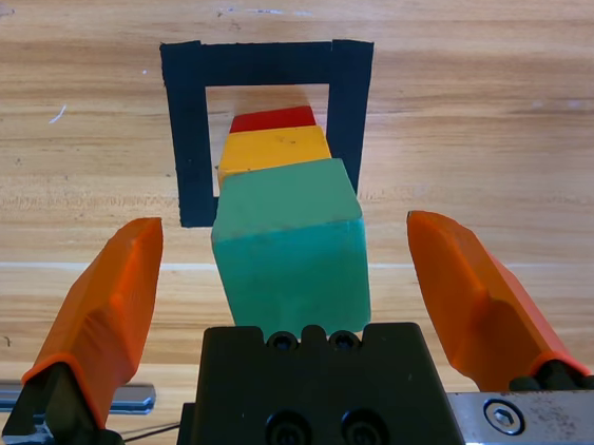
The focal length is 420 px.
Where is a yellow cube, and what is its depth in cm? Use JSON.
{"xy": [259, 150], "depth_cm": 15.9}
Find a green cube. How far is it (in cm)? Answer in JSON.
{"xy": [287, 234], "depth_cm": 10.8}
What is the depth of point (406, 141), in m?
0.220
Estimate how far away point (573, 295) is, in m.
0.267
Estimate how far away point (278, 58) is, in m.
0.202
